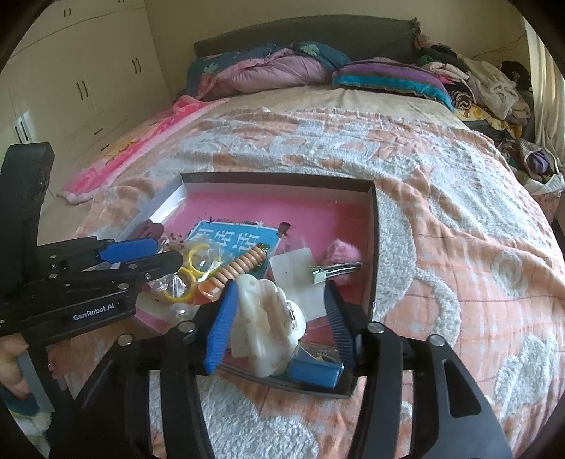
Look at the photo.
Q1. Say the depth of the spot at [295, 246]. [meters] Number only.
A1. 0.231

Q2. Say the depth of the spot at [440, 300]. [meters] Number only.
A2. 0.152

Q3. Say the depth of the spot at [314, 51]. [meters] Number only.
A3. 0.875

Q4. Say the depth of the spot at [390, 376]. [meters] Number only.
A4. 0.046

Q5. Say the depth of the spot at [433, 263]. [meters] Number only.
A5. 0.181

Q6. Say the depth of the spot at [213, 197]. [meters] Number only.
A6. 0.320

